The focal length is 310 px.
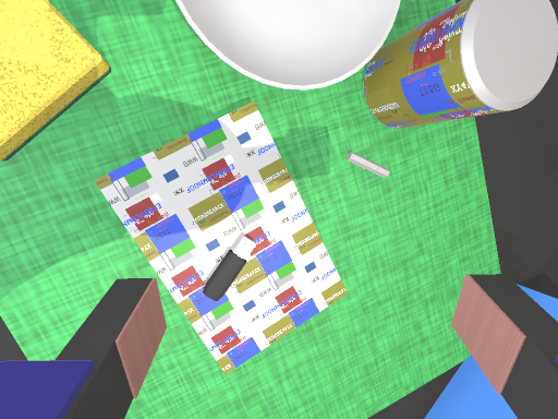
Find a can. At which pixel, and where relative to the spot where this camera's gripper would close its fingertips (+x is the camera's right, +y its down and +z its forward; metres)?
(464, 63), offset (0.095, -0.116, 0.064)

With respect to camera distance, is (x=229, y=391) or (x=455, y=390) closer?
(x=229, y=391)

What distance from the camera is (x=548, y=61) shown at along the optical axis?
0.187 metres

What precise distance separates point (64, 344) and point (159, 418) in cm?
10.3

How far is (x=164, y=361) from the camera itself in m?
0.260

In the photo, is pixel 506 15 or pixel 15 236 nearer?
pixel 506 15

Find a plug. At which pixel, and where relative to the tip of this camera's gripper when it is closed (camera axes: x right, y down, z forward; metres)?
(228, 268), offset (-0.049, 0.012, 0.122)

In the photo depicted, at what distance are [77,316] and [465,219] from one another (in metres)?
0.373

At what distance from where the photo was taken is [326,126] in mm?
270

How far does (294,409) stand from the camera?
303 mm

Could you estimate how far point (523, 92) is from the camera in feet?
0.608

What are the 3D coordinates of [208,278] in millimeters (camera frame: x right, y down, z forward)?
(-55, 54, 241)

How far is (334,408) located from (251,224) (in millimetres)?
220

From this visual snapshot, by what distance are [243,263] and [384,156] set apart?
0.165 m

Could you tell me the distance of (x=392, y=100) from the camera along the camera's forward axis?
0.242 m

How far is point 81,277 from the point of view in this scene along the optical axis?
232 millimetres

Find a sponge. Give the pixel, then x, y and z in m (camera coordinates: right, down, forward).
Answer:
(40, 70), at (-0.143, -0.083, 0.184)

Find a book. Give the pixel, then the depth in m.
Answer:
(206, 219), 0.234 m

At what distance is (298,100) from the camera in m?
0.259

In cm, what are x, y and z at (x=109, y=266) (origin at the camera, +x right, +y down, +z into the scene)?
(-13.1, 4.4, 23.7)
